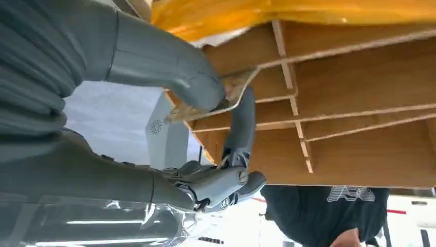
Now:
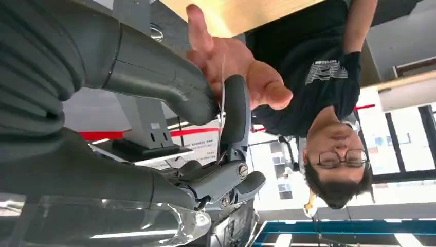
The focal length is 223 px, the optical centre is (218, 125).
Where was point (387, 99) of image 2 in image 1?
[423, 213]
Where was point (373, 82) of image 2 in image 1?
[406, 194]
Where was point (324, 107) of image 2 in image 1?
[347, 229]
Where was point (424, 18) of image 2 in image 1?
out of view
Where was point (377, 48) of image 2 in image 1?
hidden
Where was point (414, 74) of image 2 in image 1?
out of view
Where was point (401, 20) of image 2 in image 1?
out of view
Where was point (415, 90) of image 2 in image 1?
out of view
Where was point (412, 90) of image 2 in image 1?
out of view
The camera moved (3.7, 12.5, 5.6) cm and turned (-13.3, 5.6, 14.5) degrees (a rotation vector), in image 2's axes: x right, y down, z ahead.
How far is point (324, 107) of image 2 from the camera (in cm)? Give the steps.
In image 1: (347, 229)
Lens distortion: small
With the camera's turn undone = (347, 229) rotated by (13.3, -5.6, -14.5) degrees = (326, 140)
Disparity in y = 140 - 107 = 33 px
Pixels from centre = 140 - 125 = 15 px
Depth = (focal length × move down - pixels from centre × move ahead) / disparity = (223 × 12.5 - 15 × 5.6) / 33 = (2787.5 - 84) / 33 = 2703.5 / 33 = 81.9 cm
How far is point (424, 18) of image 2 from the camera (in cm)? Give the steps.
In image 1: out of view, so can't triangulate
Depth ≈ 248.6 cm
